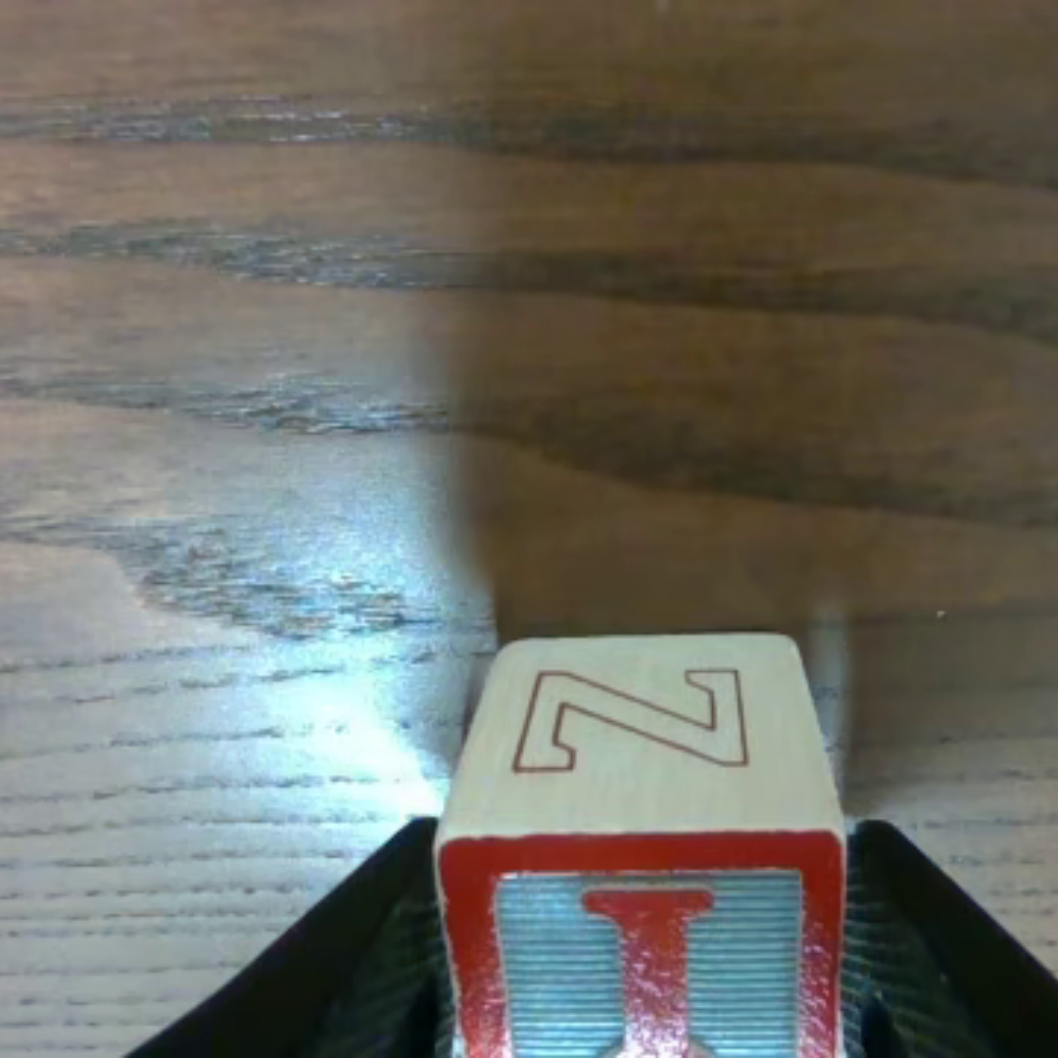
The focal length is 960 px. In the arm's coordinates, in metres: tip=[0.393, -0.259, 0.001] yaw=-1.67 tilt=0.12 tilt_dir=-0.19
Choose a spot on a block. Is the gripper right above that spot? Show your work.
Block: at (639, 853)
Where the gripper would land: (632, 867)
Offset right in the image ~ 0.000 m
Offset up in the image ~ 0.017 m
Image right, in the arm's axes = (cos(yaw), sin(yaw)) = (cos(-1.67), sin(-1.67)) = (-0.099, -0.995)
Image up, in the arm's axes = (-sin(yaw), cos(yaw)) = (0.995, -0.099)
Move = offset right * image right + offset up * image up = 0.000 * (-0.099, -0.995) + 0.017 * (0.995, -0.099) = (0.017, -0.002) m
Goal = tip + move = (0.393, -0.259) + (0.017, -0.002) = (0.410, -0.261) m
Length of the move = sqrt(0.017**2 + (-0.002)**2) = 0.017 m
Lined up (within 0.02 m)? 0.017 < 0.02, so yes
